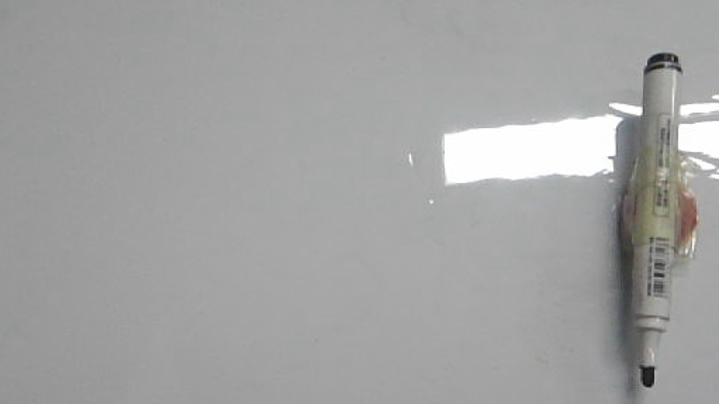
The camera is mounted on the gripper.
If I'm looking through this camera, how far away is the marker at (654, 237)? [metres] 0.269 metres
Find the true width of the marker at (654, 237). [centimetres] 1.6 centimetres
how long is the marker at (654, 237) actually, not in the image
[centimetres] 13.4 centimetres
